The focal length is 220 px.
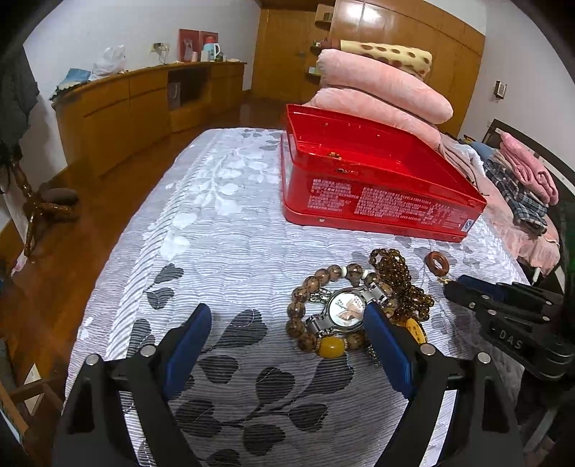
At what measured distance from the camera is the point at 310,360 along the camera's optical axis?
0.116m

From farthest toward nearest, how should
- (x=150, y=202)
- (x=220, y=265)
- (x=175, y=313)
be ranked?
(x=150, y=202)
(x=220, y=265)
(x=175, y=313)

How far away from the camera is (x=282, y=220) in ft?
0.657

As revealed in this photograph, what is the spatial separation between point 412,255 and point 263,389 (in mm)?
178

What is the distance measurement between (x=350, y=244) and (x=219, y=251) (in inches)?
4.35

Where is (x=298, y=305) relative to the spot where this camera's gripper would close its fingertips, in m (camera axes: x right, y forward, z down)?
(0.007, 0.000, 0.002)

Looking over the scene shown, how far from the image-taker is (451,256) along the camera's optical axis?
0.204m

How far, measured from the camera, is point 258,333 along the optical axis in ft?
0.407

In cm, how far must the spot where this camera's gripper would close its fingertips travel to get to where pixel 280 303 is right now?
1.1

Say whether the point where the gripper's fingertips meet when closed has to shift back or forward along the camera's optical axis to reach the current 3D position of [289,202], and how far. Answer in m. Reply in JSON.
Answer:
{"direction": "forward", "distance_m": 0.058}

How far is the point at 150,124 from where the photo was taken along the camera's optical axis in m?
1.187

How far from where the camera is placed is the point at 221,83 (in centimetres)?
178.7

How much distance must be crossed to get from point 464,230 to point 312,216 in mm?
202

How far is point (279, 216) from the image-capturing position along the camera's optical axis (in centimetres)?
20.3

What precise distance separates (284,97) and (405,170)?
12.068 feet

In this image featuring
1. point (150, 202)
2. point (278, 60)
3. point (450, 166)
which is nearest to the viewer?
point (150, 202)

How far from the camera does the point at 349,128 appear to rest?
33.6 cm

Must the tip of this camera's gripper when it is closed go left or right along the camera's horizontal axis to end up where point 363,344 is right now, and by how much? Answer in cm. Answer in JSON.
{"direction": "right", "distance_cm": 4.6}

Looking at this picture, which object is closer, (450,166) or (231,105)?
(450,166)

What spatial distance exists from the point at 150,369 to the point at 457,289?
8.48 inches

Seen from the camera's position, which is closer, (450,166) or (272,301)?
(272,301)

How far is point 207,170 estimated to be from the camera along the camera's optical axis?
24.5 cm

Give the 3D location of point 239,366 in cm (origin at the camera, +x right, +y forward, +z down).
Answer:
(-2.6, 10.7, 6.8)

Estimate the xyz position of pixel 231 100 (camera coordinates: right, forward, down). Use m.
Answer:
(-0.655, 2.142, -1.700)

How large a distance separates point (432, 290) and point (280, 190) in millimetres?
185

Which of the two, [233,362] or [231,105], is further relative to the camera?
[231,105]

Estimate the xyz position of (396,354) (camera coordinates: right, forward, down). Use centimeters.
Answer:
(4.3, 7.2, 4.3)
